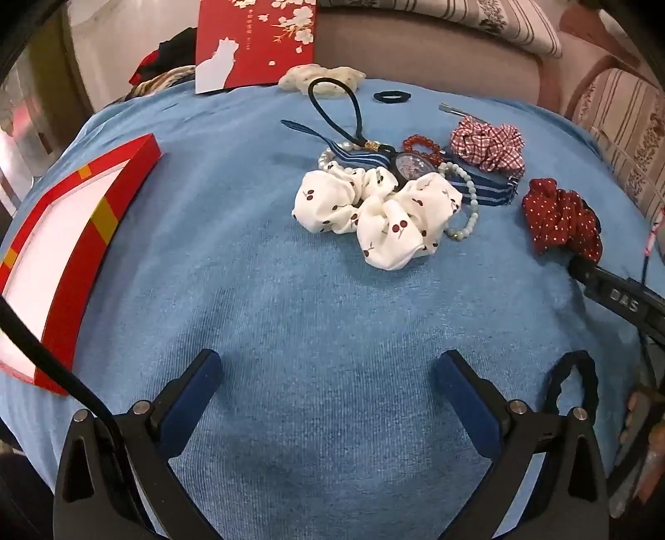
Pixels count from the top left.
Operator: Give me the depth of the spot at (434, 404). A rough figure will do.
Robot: Roughly 4 in.
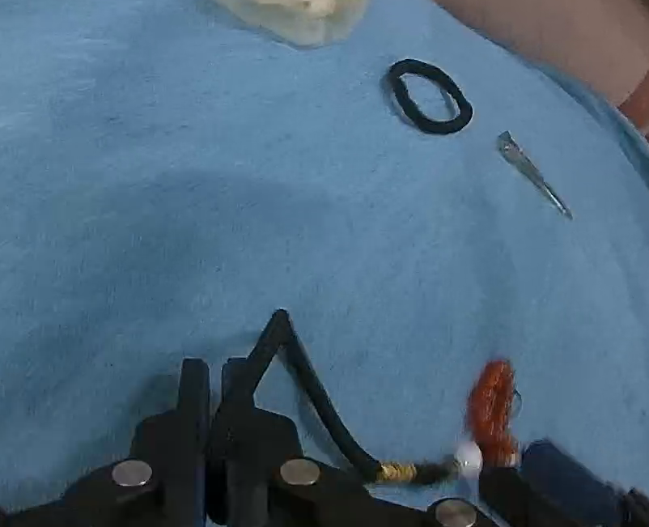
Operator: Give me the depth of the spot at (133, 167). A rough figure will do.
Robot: Roughly 5 in.
